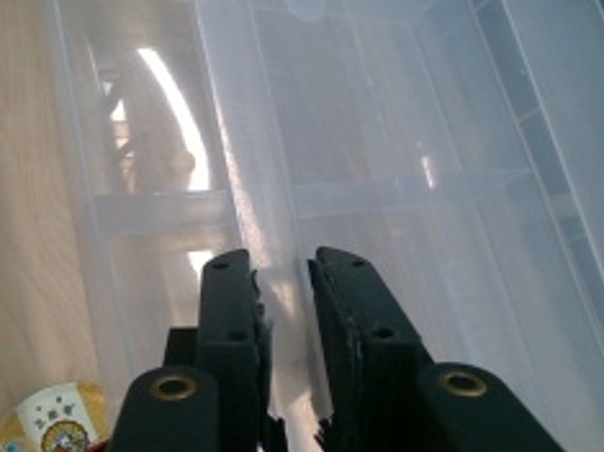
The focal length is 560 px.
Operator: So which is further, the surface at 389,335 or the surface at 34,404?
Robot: The surface at 34,404
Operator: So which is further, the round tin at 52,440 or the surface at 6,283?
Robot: The surface at 6,283
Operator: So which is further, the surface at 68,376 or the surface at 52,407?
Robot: The surface at 68,376
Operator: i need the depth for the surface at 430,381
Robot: About 7.4 cm
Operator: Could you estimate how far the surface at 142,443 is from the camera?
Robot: About 6.0 cm
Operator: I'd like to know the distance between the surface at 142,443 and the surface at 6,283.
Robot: About 21.2 cm
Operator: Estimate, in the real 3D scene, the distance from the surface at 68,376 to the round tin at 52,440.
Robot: About 4.0 cm
